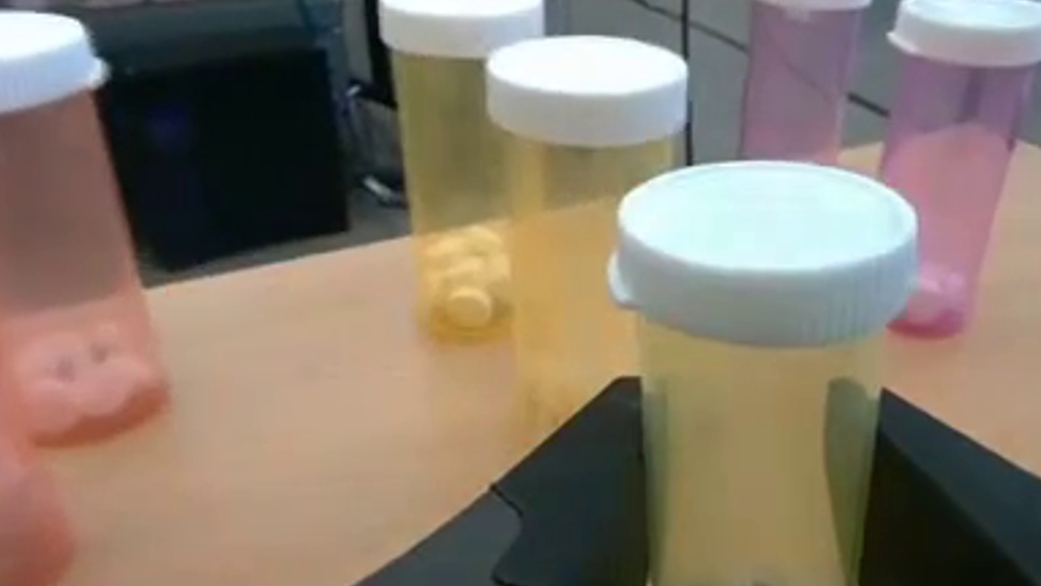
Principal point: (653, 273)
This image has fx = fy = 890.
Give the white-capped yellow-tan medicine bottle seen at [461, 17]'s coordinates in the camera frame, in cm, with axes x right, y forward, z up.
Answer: (-3.1, 14.2, 4.1)
